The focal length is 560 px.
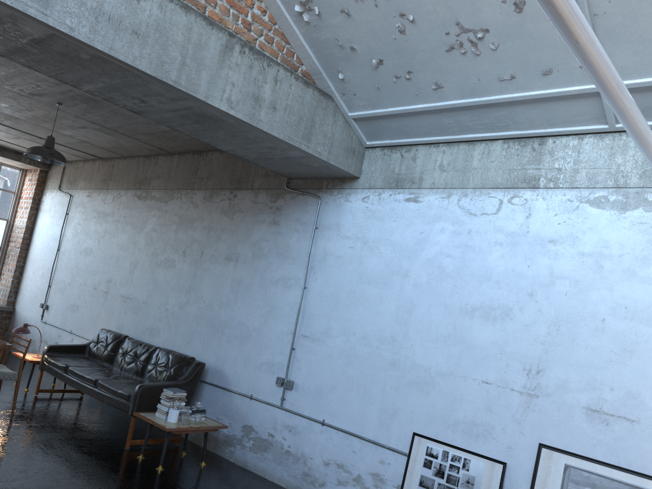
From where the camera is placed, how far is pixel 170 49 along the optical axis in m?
4.37

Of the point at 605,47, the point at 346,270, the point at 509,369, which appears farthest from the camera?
the point at 346,270

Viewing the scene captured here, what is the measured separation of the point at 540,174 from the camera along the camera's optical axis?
492 cm

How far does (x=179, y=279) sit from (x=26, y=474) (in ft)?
11.1

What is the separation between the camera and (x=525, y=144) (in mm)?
5064

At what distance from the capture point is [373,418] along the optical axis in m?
5.49

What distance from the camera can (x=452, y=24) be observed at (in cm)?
448

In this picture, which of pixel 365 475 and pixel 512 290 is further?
pixel 365 475

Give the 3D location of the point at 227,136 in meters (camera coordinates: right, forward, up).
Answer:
(-0.97, 5.56, 1.06)

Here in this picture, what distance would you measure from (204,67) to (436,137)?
2.35 meters

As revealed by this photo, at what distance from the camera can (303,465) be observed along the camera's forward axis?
5.92 m

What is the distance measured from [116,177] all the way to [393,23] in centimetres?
663

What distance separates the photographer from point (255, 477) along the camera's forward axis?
6165 mm

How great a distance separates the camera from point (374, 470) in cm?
537

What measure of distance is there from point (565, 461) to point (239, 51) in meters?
4.24

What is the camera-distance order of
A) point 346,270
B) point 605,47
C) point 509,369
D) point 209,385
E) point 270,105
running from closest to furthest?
point 605,47, point 509,369, point 270,105, point 346,270, point 209,385

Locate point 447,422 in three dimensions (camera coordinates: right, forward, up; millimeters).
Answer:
(1078, 4992, -1573)

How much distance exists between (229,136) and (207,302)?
274 cm

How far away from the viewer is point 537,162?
4.96m

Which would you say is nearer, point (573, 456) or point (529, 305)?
point (573, 456)

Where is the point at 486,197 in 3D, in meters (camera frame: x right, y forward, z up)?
(1.48, 5.20, 0.43)

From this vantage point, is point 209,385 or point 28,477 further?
point 209,385

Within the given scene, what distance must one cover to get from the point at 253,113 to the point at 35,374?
22.8 feet
